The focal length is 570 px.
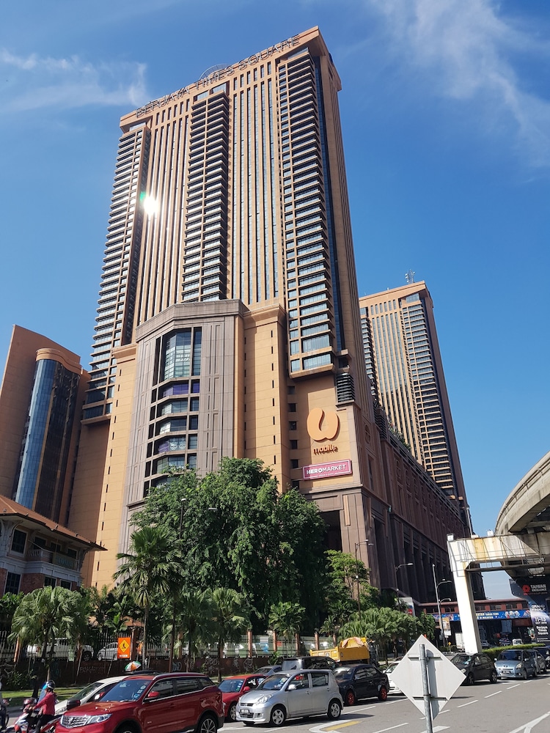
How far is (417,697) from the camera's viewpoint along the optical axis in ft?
26.9

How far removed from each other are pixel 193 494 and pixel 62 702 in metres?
32.3

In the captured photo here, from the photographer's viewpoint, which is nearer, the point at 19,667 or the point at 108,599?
the point at 19,667

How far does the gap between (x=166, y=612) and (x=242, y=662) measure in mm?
10380

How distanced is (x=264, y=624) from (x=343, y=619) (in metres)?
15.5

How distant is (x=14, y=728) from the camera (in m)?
18.2

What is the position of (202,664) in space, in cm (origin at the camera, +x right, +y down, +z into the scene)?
(-491, 2005, 3806)

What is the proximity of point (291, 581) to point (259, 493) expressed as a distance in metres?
8.60

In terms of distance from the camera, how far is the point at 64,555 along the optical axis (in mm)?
51500

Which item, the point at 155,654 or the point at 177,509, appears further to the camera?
the point at 177,509

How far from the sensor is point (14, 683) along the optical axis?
29672mm

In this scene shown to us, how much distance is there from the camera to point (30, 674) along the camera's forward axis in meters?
30.5

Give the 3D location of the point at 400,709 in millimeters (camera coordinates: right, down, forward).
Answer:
(4988, 13677, 22578)

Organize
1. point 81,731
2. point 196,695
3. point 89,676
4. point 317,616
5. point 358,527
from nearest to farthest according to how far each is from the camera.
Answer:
point 81,731, point 196,695, point 89,676, point 317,616, point 358,527

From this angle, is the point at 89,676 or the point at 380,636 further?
the point at 380,636

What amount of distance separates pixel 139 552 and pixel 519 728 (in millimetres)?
18321

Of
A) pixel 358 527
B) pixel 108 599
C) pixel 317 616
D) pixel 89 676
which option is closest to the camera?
pixel 89 676

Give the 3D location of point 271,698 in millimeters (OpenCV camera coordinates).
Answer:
(-109, 10985, 18734)

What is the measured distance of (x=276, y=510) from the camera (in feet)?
182

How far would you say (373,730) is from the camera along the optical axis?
16547mm

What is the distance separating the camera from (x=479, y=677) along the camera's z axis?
3250cm

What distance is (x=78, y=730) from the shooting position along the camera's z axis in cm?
1279

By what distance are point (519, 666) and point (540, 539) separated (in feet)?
28.0
